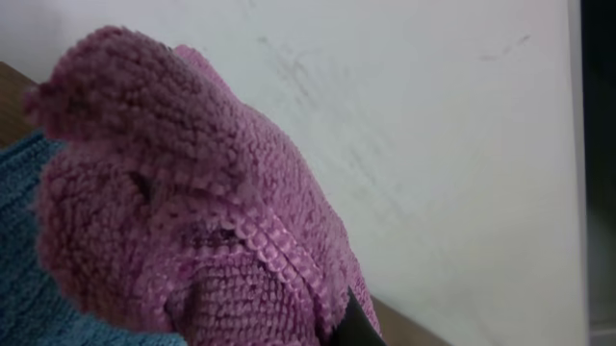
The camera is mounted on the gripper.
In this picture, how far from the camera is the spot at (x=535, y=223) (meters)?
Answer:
0.467
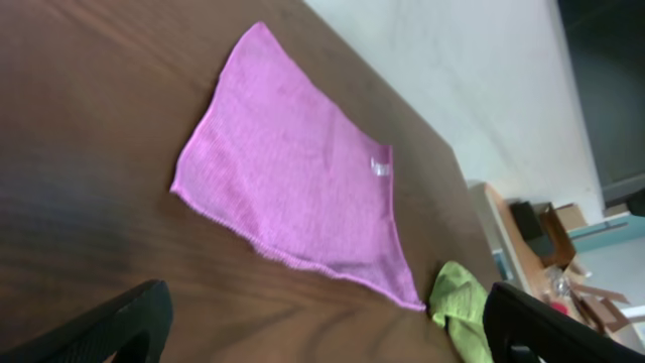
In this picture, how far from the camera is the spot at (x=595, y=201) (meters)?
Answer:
1.678
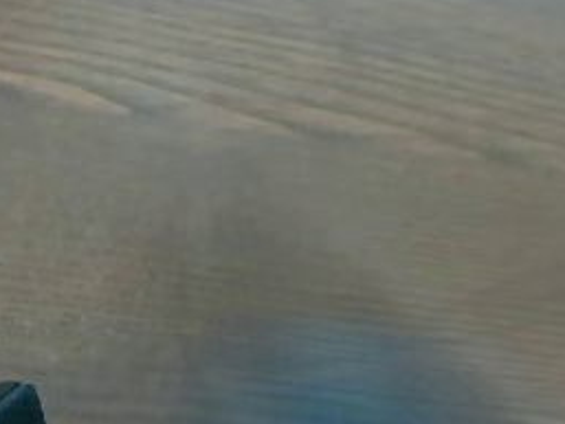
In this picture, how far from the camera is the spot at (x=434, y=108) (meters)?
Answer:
0.347
